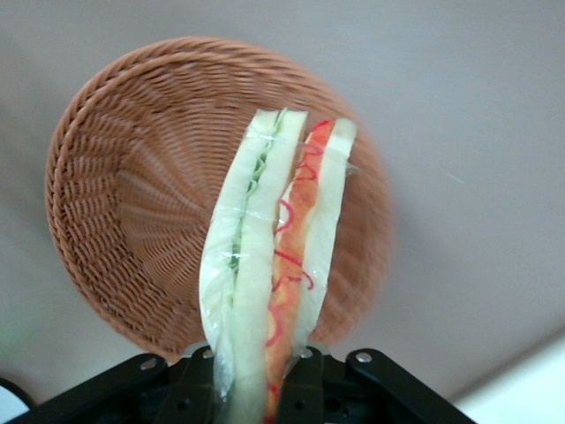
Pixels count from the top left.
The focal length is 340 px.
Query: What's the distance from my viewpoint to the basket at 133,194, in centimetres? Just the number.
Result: 32.6
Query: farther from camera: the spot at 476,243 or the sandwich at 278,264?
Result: spot at 476,243
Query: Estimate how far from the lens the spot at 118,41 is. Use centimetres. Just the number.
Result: 29.7
